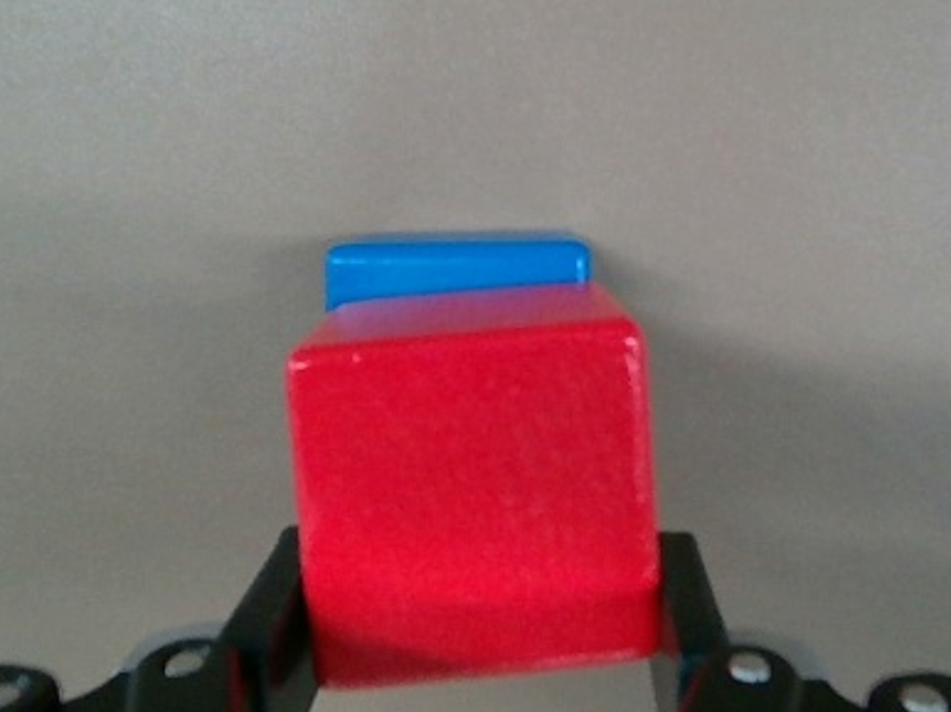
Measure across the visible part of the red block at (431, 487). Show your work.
True size: about 4.9 cm
Edges: (299, 498), (650, 470)
Size in pixels = sqrt((650 - 299)^2 + (498 - 470)^2) = 352 px
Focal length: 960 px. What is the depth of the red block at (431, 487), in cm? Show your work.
Depth = focal length * true size / size in pixels = 960 * 4.9 / 352 = 13.4 cm
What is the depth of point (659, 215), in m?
0.225
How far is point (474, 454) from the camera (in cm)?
13.2
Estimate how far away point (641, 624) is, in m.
0.134
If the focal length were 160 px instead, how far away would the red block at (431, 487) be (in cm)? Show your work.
Depth = focal length * true size / size in pixels = 160 * 4.9 / 352 = 2.2 cm
